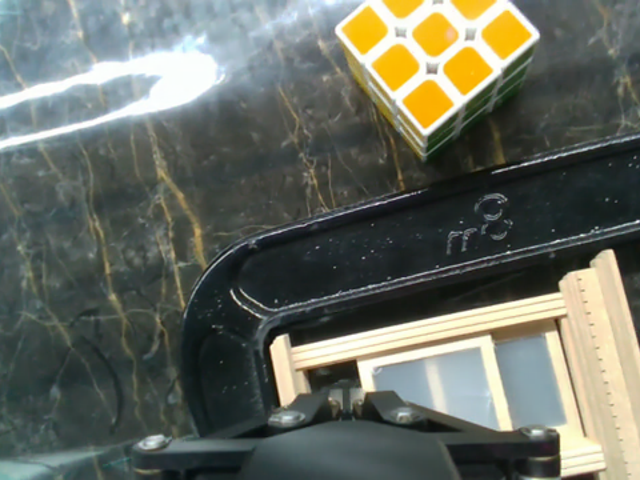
[INFO] the surface at (398, 348) camera range: 0.24 m
[INFO] the surface at (408, 114) camera distance: 0.22 m
[INFO] the surface at (234, 316) depth (from camera): 0.26 m
[INFO] lens-to-surface at (76, 354) distance: 0.29 m
[INFO] the surface at (408, 114)–the surface at (502, 238) distance: 0.07 m
[INFO] the surface at (151, 364) depth (from camera): 0.28 m
[INFO] the surface at (502, 238) camera depth: 0.25 m
